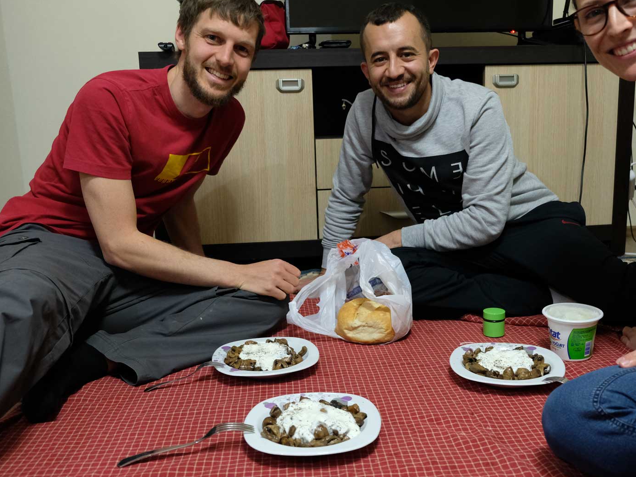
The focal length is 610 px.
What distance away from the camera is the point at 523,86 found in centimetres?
233

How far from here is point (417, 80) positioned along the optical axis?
174cm

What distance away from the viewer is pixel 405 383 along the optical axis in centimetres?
132

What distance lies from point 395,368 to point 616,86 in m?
1.65

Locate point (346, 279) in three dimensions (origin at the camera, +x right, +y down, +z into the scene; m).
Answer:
(0.08, 0.11, 1.69)

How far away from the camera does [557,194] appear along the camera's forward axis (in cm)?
243

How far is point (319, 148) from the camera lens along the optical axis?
235 cm

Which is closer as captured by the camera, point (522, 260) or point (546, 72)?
point (522, 260)

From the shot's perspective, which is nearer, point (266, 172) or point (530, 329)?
point (530, 329)

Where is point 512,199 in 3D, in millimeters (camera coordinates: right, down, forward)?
(582, -116, 1806)

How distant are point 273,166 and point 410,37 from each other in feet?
2.64

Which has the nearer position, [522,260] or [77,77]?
[522,260]

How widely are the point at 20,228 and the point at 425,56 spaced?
3.86ft

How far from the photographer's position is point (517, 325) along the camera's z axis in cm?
167

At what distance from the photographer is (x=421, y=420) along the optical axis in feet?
3.79

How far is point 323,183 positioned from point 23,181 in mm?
1283

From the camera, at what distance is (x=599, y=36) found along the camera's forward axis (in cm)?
99

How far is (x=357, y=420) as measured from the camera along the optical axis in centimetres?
104

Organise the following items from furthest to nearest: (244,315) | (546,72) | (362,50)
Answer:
1. (546,72)
2. (362,50)
3. (244,315)

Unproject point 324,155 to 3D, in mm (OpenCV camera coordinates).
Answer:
(26, -319, 2356)

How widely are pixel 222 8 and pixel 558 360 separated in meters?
1.16

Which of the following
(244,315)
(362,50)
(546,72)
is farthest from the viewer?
(546,72)

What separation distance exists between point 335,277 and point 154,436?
0.66 meters
